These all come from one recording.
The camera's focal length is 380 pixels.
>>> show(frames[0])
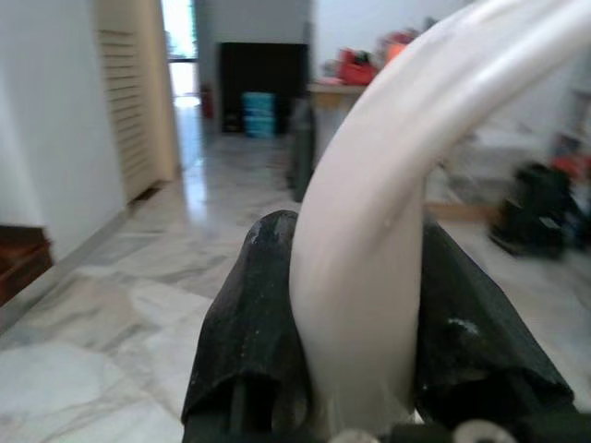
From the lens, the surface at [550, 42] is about 6 centimetres away.
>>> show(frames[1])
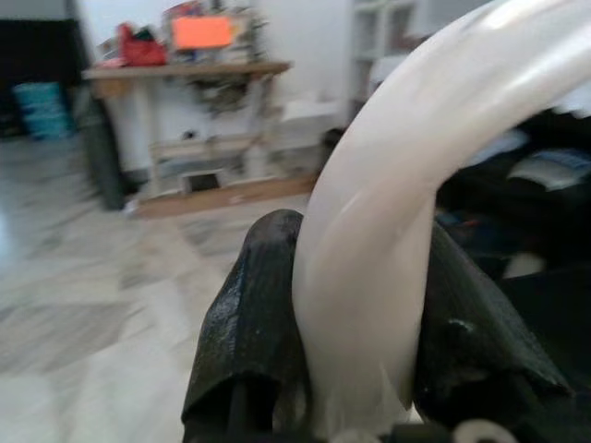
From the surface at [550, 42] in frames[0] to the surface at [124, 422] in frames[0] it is 105 centimetres.
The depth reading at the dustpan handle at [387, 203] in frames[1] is 8 centimetres.
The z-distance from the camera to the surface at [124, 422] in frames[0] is 86 centimetres.
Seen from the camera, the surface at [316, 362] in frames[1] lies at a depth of 6 centimetres.
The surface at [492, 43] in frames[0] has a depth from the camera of 6 centimetres.
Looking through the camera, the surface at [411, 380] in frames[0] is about 6 centimetres away.
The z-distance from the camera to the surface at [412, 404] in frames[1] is 7 centimetres.
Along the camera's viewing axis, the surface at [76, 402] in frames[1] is 88 centimetres out.
